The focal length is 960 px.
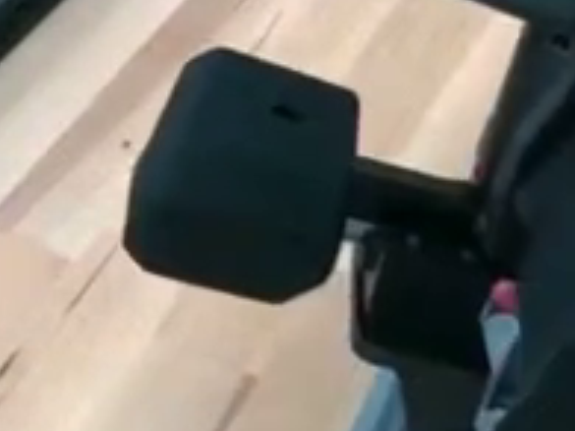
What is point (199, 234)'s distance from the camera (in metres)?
0.189

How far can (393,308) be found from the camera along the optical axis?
0.655 feet

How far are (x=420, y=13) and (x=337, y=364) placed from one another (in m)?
0.167

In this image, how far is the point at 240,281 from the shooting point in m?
0.193

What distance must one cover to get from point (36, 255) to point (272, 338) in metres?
0.100

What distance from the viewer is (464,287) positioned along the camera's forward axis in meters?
0.194

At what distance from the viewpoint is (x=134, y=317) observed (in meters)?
0.353

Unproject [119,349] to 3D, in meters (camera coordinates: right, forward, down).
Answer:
(-0.054, 0.346, 0.046)

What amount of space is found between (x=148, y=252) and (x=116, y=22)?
10.83 inches

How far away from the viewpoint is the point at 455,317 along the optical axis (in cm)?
19.5

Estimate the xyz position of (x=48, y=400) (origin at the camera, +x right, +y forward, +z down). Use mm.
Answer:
(-75, 341, 61)

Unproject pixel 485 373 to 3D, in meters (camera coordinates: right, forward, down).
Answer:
(0.040, 0.194, 0.033)

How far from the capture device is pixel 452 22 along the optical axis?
40.2cm

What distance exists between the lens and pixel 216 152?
0.631ft

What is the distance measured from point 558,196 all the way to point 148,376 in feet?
0.682

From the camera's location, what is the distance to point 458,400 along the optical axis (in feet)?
0.653

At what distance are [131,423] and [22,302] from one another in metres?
0.068
